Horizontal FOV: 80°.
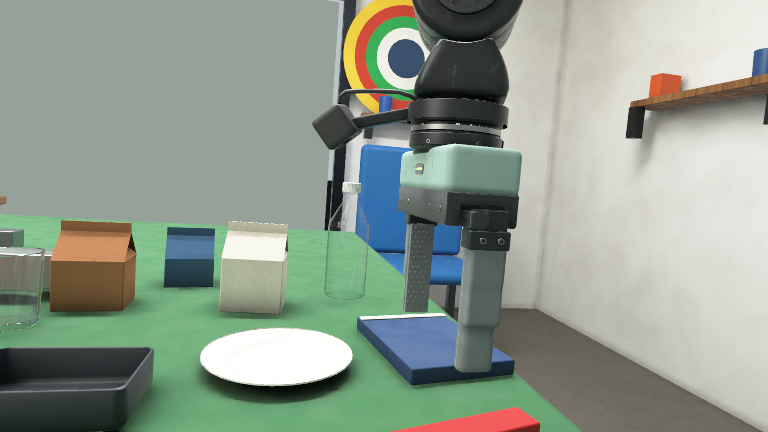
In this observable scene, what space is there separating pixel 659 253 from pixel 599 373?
2.549 ft

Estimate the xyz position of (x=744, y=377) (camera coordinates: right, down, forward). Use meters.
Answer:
(1.683, 0.754, 2.139)

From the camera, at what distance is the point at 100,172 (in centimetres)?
323.3

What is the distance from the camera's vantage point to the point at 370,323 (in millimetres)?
610

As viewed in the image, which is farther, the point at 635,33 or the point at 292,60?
the point at 292,60

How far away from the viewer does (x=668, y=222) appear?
261.1 cm

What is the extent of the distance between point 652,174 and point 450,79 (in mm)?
2918

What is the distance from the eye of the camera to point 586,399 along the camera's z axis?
7.325 ft

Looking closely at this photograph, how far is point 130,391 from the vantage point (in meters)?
0.365

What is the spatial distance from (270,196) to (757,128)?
2.953 m

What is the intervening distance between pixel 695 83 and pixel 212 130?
3079 millimetres

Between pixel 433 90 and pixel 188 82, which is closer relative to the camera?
pixel 433 90

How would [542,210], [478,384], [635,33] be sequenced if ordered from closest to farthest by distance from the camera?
[478,384] < [635,33] < [542,210]

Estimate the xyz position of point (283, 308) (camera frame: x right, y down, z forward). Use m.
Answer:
(-0.155, 0.143, 0.708)

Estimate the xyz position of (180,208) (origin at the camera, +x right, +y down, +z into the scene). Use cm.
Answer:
(-149.5, -5.5, 336.6)

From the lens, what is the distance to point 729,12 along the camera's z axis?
2318mm

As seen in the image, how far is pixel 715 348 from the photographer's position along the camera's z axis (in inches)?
90.10

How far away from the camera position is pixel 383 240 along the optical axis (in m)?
2.854

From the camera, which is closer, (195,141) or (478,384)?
(478,384)

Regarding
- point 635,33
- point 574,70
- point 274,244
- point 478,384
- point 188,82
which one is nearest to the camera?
point 478,384

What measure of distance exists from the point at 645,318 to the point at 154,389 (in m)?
2.946

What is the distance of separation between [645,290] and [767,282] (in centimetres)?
71.7

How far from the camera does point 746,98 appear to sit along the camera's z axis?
2.206 m
